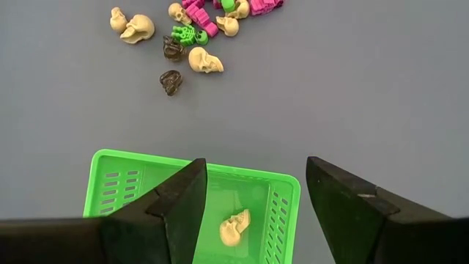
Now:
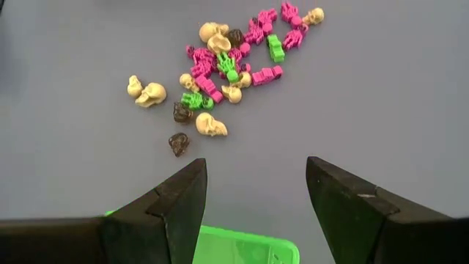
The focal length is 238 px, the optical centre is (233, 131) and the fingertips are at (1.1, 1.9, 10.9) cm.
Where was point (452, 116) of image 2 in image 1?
out of view
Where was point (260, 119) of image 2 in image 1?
[259, 54]
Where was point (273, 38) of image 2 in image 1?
out of view
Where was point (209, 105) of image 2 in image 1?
[202, 39]
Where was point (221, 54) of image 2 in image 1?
out of view
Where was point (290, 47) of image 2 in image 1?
out of view
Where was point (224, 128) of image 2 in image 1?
[220, 63]
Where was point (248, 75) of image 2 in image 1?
[245, 2]
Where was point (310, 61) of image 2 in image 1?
out of view
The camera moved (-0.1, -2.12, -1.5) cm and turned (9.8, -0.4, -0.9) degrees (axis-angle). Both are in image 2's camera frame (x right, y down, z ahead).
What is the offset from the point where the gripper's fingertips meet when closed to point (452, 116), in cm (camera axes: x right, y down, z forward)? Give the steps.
In image 1: out of view, so can't triangulate
Depth ≈ 23.4 cm
Right of the camera ≈ 21.9 cm
Down from the camera ≈ -1.5 cm
Offset = (right, down, depth) - fingertips = (21.9, -1.5, 23.4) - (1.1, 1.9, 10.9) = (20.8, -3.4, 12.5) cm
If I closed now, would that point be between the fingertips? no
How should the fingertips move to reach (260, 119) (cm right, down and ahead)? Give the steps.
In image 1: (259, 54)
Lens distortion: small
Corrected for the turn = (259, 54) rotated by (-9.8, 0.4, 0.9) degrees = (260, 97)
Parallax in y = 97 - 119 = -22 px
Pixels from centre = 97 - 131 = -34 px
Depth = (focal length × move down - pixels from centre × move ahead) / parallax = (238 × (-2.12) - (-34) × (-1.5)) / (-22) = (-504.56 - 51) / (-22) = -555.56 / (-22) = 25.3 cm
Right of the camera = (x - centre x) × depth / focal length = (260 - 233) × 25.3 / 238 = 2.9 cm
Down from the camera = (y - centre y) × depth / focal length = (119 - 131) × 25.3 / 238 = -1.3 cm
Offset = (right, down, depth) - fingertips = (2.9, -1.3, 25.3) - (1.1, 1.9, 10.9) = (1.8, -3.2, 14.4) cm
If I closed now, would that point be between the fingertips? no
